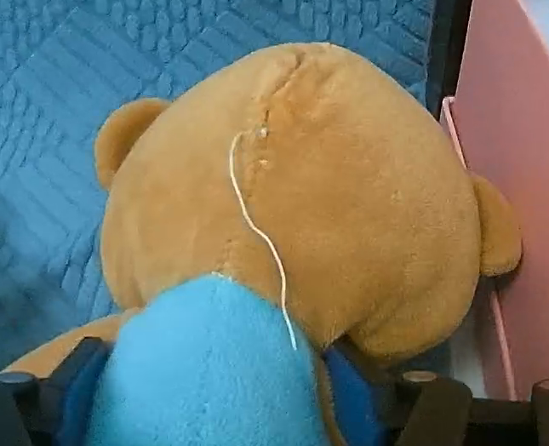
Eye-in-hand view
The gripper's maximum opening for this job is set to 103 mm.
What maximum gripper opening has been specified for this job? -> The maximum gripper opening has been specified as 103 mm.
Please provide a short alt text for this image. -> A plush toy with a loose white thread lies face down on a textured blue surface between gripper fingers.
Please report the distance between the lens and point (305, 206). A rough figure will do. Tell me briefly. -> About 0.13 metres from the camera.
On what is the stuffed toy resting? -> A blue, textured fabric surface
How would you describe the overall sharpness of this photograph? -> Somewhat soft, with limited fine detail
